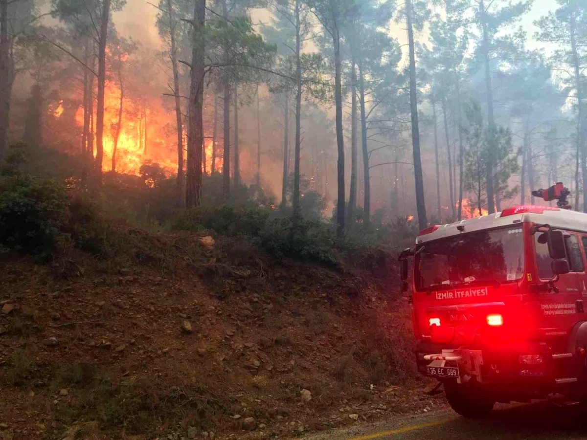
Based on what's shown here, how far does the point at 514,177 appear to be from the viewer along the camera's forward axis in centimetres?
7375

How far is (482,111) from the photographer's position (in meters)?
41.8

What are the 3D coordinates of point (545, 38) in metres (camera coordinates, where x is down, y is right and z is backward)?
(-13.17, 18.25, -29.94)

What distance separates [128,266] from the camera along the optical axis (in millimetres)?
8898

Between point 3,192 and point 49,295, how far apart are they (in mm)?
2377

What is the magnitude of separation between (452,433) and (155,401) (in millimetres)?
4214

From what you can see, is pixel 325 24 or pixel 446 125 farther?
pixel 446 125

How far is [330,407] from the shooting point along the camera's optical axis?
22.9 ft

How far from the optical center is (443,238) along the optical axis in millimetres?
6543

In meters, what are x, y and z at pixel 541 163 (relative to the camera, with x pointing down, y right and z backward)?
(-7.78, 33.84, -56.41)

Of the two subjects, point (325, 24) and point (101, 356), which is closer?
point (101, 356)

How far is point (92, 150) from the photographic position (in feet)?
89.6

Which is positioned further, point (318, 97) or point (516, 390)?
point (318, 97)

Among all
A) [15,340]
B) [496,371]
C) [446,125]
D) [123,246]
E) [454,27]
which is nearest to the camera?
[496,371]

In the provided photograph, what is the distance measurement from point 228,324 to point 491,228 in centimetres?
536

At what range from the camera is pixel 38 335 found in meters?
6.63

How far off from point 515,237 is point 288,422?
14.0 ft

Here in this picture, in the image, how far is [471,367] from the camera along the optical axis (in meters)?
5.24

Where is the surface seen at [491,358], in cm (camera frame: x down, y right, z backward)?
(174, 248, -517)

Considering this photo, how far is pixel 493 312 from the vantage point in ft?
17.5

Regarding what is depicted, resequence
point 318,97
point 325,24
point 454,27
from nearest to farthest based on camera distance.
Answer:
point 318,97 < point 325,24 < point 454,27

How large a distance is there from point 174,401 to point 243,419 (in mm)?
1074

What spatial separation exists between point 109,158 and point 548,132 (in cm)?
3751
